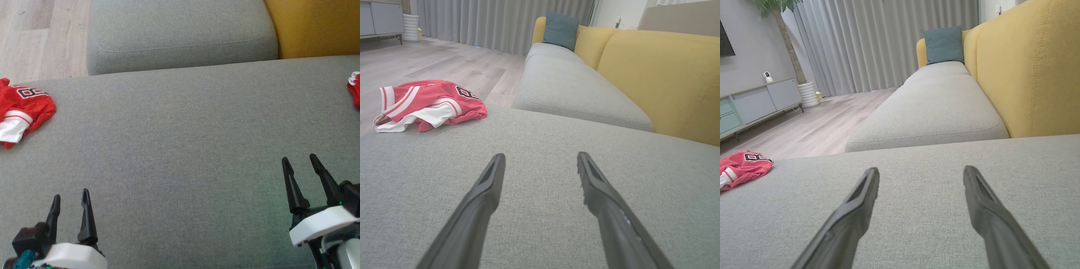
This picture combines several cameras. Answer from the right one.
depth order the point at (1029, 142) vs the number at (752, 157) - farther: the number at (752, 157)
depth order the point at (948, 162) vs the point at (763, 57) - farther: the point at (763, 57)
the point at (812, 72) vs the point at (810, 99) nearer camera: the point at (810, 99)
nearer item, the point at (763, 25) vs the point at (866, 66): the point at (763, 25)
